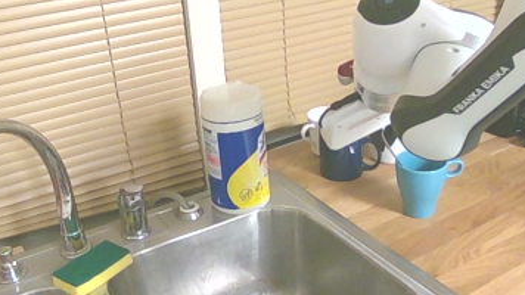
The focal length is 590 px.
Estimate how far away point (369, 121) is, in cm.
83.5
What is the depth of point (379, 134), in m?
0.897
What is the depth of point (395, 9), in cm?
65.4
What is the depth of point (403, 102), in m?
0.657
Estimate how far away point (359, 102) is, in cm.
81.0
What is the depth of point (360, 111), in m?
0.805
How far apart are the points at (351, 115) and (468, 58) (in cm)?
19.6
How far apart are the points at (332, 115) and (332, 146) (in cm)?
6.0
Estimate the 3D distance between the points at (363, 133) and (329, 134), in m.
0.060
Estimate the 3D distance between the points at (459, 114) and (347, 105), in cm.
21.7
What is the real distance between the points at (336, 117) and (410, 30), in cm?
18.7
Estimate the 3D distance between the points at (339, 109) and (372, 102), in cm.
4.7
